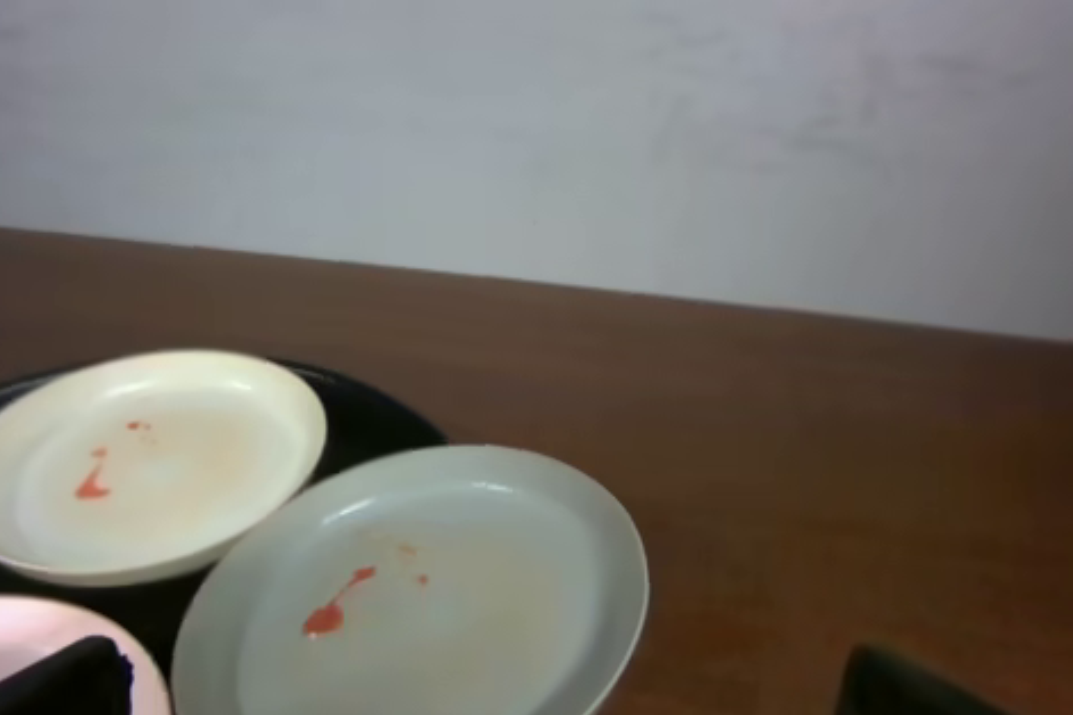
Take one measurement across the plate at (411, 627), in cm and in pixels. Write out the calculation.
Actual size: about 18.1 cm
Edges: (175, 670), (646, 599)
Size in pixels = sqrt((646 - 175)^2 + (670 - 599)^2) = 476 px
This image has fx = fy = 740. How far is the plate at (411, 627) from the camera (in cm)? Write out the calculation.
Distance = focal length * actual size / size in pixels = 740 * 18.1 / 476 = 28.1 cm
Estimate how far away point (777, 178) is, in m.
0.564
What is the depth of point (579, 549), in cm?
31.9
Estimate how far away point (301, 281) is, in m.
0.630
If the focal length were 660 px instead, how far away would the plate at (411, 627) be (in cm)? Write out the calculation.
Distance = focal length * actual size / size in pixels = 660 * 18.1 / 476 = 25.1 cm
